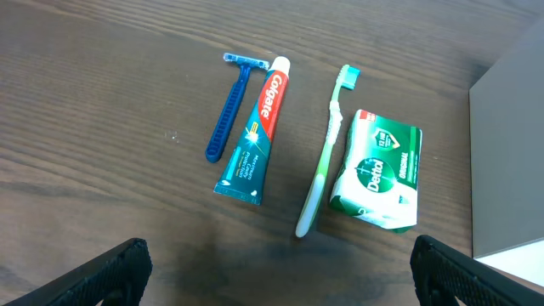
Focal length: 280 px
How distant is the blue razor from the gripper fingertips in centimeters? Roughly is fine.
22cm
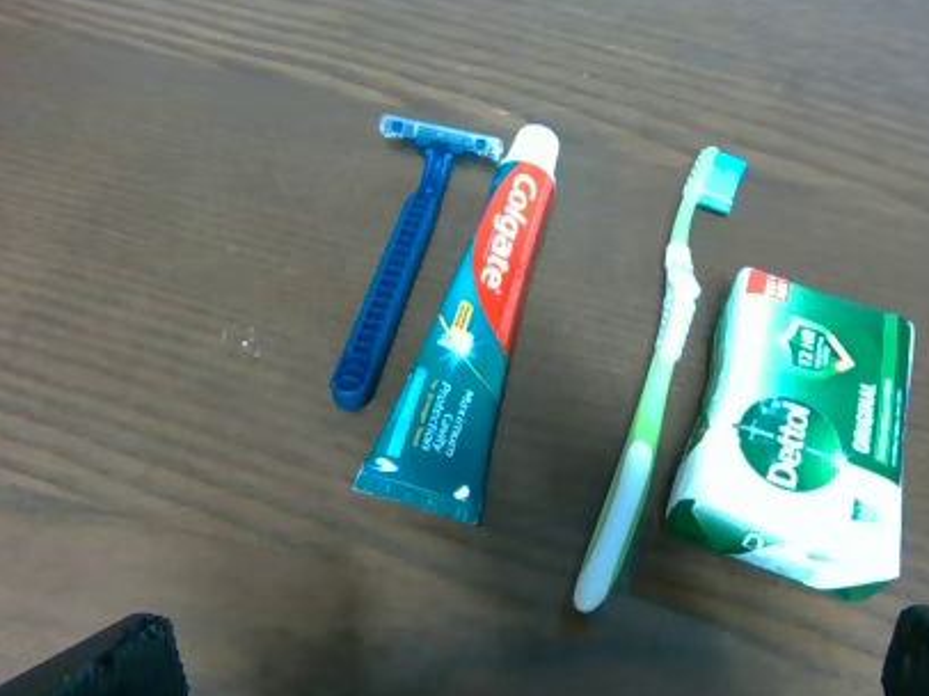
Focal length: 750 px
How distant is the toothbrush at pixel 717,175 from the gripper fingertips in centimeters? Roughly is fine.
23cm
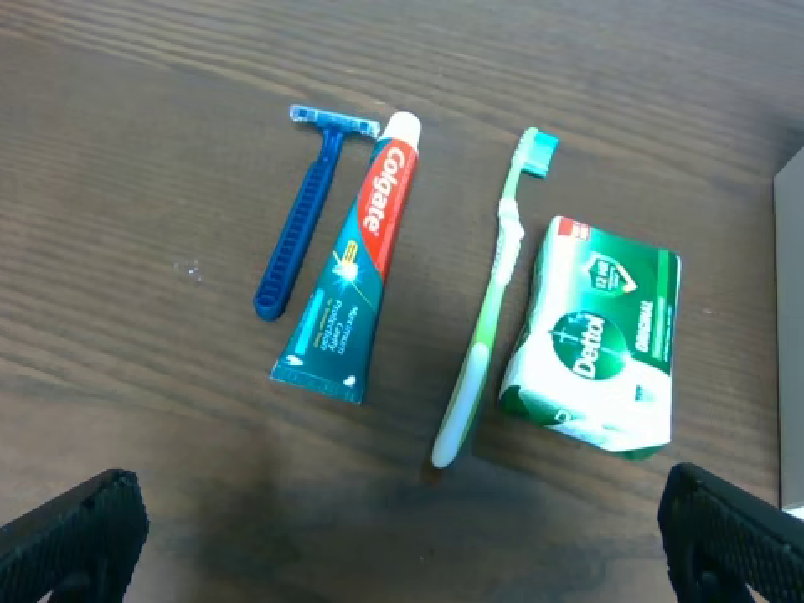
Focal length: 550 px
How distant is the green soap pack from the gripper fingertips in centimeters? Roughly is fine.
12cm
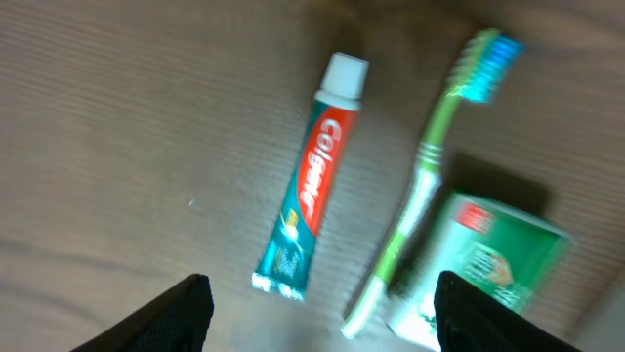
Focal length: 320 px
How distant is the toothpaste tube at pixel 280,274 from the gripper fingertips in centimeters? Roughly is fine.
10cm
